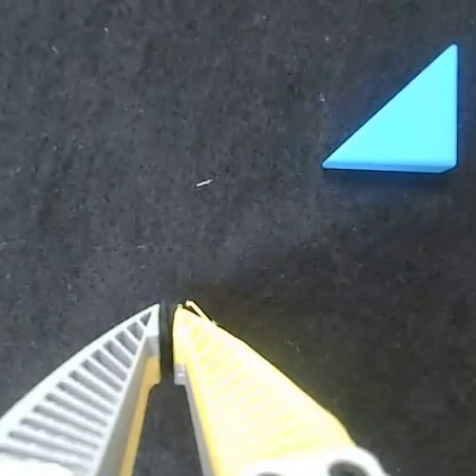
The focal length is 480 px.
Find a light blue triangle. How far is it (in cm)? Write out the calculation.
Pixel: (404, 121)
Opposite edges: (386, 102), (448, 170)
Size in the image = sqrt((448 - 386)^2 + (170 - 102)^2) = 92 px
Real size ≈ 2.4 cm
Depth = focal length * real size / size in the image = 480 * 2.4 / 92 = 12.5 cm
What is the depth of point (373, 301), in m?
0.14
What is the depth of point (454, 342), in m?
0.14
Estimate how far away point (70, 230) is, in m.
0.14
